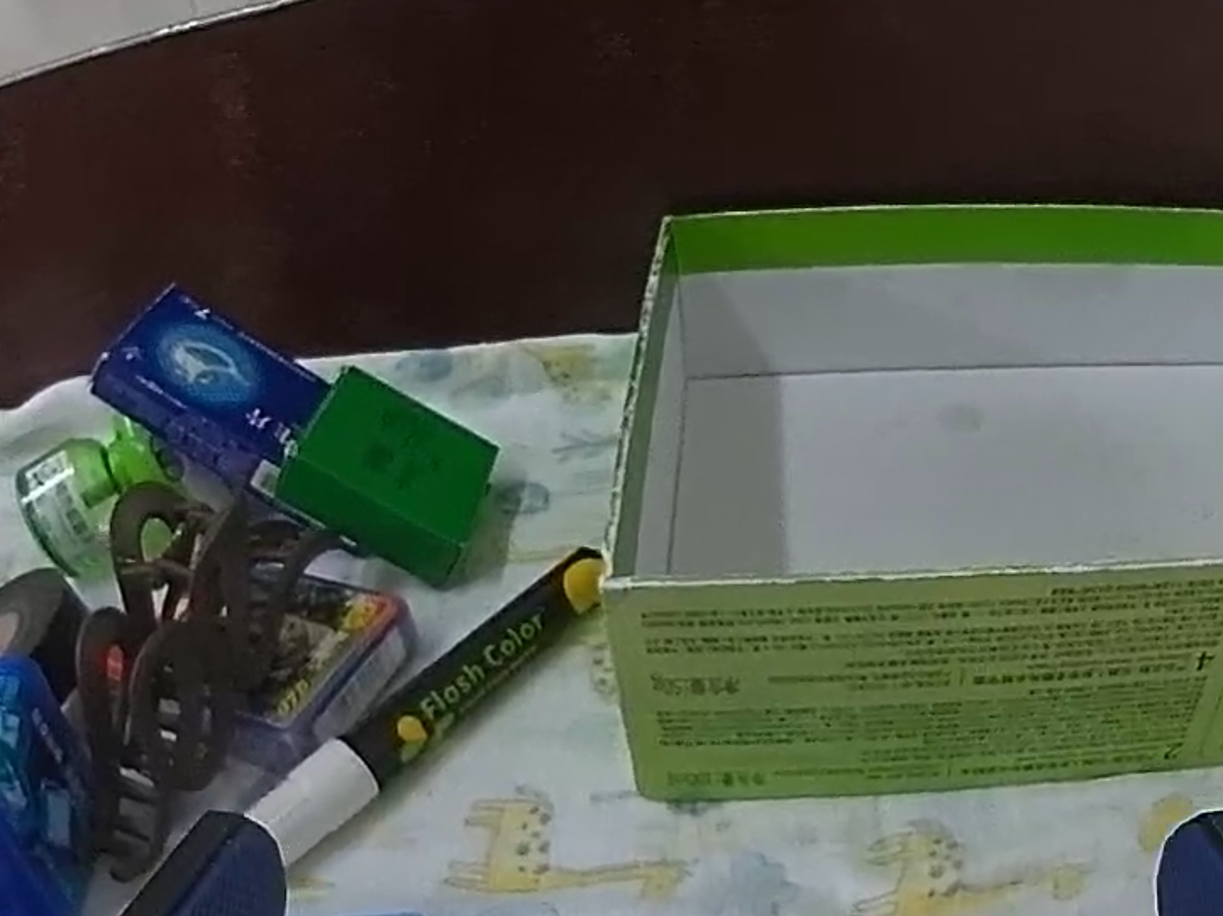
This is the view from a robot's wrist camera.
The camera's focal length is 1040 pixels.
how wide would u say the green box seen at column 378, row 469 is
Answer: 6.0 cm.
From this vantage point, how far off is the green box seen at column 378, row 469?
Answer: 30.0 cm.
